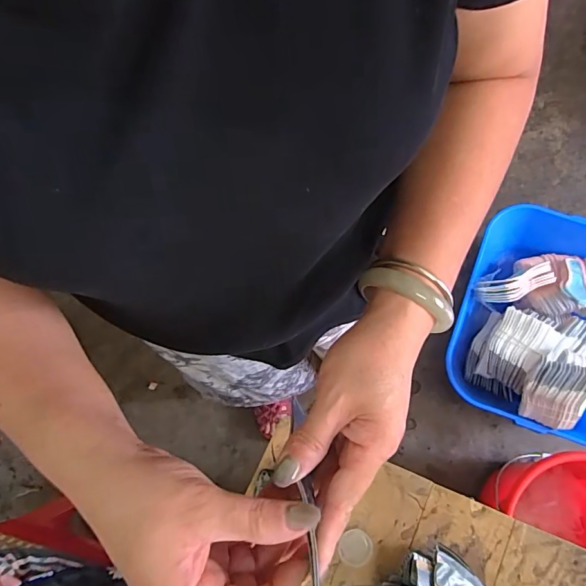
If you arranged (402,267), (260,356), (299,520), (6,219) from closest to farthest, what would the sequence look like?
(6,219) → (299,520) → (402,267) → (260,356)

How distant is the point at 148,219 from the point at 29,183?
1.69 inches

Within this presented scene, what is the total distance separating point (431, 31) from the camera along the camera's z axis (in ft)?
0.602

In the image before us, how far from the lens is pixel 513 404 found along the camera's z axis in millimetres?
1144

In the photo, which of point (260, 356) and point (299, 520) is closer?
point (299, 520)

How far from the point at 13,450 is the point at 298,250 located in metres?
1.445

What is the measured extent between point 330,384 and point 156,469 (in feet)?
0.338

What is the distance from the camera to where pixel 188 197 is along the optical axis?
0.676 feet

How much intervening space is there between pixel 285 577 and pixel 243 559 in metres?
0.037

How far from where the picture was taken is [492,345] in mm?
1090

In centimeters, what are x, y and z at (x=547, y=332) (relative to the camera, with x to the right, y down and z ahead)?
(65.4, 10.3, 105.3)

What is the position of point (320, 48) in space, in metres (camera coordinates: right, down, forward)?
(0.012, -0.091, 0.177)

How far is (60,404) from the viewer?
0.262m

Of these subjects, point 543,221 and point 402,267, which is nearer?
point 402,267

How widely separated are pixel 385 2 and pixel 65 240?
15.9 centimetres

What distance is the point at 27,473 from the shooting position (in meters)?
1.335

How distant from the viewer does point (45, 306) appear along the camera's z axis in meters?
0.328

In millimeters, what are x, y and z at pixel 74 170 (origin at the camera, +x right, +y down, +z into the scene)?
(-81, -45, 188)

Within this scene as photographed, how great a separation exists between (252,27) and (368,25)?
0.142 ft

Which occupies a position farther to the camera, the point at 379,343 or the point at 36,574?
the point at 36,574

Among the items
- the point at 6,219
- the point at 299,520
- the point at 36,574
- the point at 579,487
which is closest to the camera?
the point at 6,219

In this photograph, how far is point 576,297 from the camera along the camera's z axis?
1.094m

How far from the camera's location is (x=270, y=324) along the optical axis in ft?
1.160
